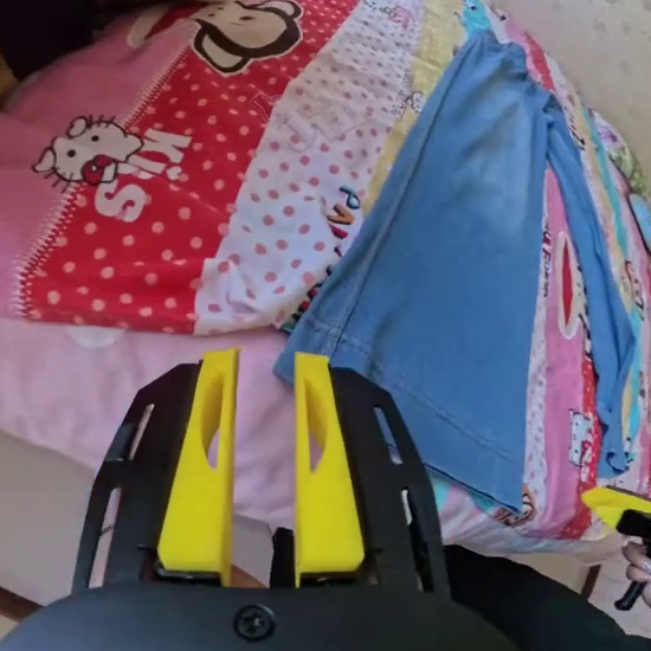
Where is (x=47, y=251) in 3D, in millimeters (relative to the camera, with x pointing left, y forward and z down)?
(218, 206, -67)

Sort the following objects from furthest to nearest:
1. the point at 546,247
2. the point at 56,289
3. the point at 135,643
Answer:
the point at 546,247, the point at 56,289, the point at 135,643

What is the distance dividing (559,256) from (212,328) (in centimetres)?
70.7

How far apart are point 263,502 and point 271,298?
6.91 inches

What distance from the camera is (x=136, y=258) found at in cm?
24.1

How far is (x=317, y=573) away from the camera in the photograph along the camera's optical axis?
0.058 m

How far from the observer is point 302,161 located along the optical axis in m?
0.335

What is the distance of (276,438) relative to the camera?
0.858ft

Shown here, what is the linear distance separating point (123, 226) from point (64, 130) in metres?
0.144

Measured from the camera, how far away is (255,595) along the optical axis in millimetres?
44

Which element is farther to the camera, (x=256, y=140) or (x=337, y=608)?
(x=256, y=140)

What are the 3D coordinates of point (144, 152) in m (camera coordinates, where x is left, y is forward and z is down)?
(0.168, 0.273, -0.176)

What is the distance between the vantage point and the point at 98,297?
0.216 meters

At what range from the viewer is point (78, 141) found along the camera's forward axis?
24.2 cm

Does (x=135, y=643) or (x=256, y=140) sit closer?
(x=135, y=643)

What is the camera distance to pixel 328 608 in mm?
44

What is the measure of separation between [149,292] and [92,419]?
0.377 ft

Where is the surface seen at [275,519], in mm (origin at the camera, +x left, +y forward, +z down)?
(41, 262, 171)

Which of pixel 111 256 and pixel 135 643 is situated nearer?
pixel 135 643

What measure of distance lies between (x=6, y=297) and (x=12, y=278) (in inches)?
0.63

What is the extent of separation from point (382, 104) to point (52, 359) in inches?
19.69

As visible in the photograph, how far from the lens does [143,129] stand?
279mm

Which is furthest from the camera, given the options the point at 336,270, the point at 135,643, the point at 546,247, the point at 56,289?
the point at 546,247
